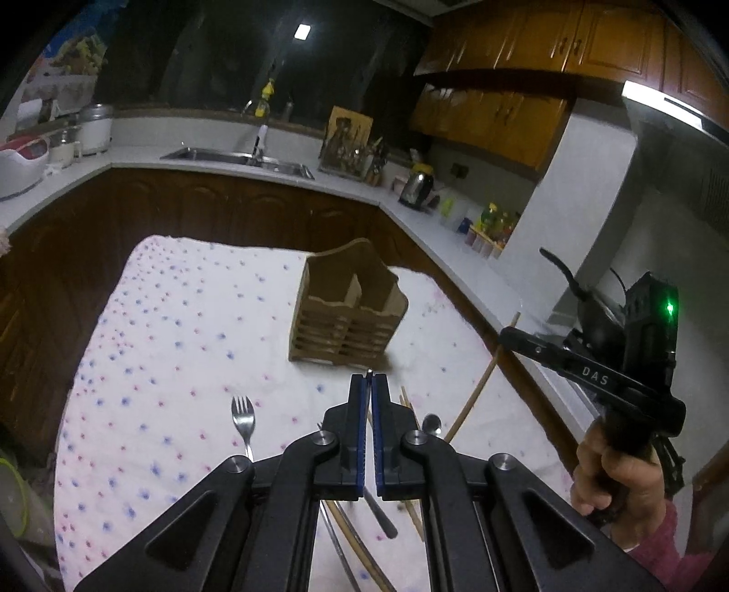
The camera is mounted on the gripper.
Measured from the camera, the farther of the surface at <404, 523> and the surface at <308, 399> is the surface at <308, 399>.
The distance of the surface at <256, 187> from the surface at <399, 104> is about 121.0 cm.
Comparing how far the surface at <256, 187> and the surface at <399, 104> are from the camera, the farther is the surface at <399, 104>.
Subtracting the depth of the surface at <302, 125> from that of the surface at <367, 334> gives -115.2 cm.
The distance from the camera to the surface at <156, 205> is 106.2 cm.
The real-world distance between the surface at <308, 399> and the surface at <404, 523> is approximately 22.2 cm.
